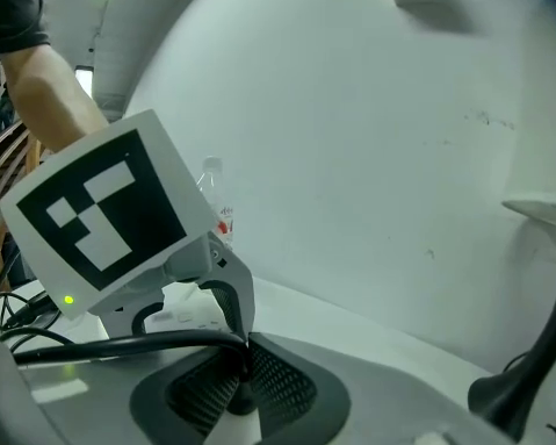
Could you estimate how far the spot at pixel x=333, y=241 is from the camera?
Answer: 28.3 cm.
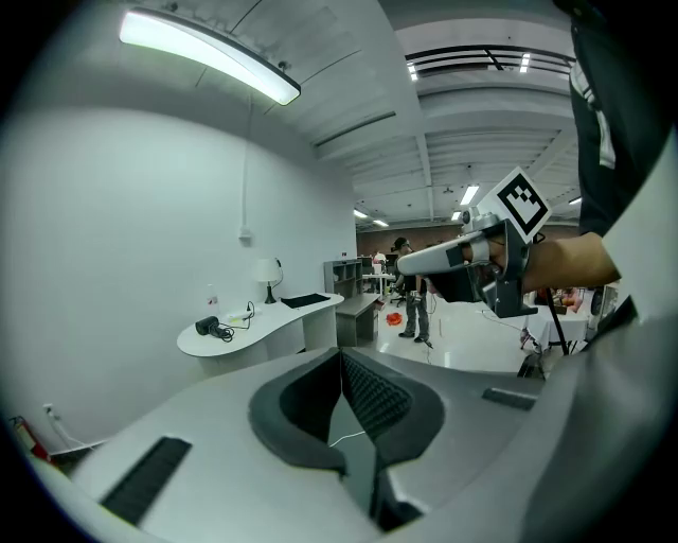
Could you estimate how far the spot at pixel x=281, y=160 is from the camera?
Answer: 136.2 cm.
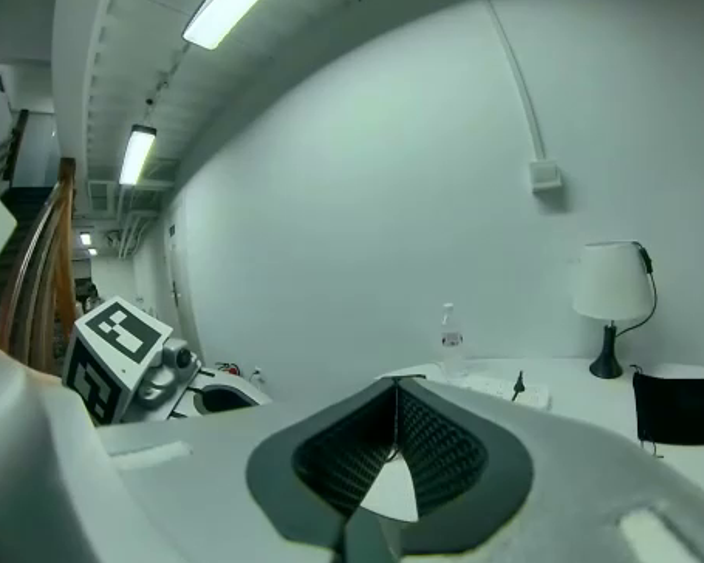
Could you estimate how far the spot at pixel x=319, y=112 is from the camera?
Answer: 99.3 cm.
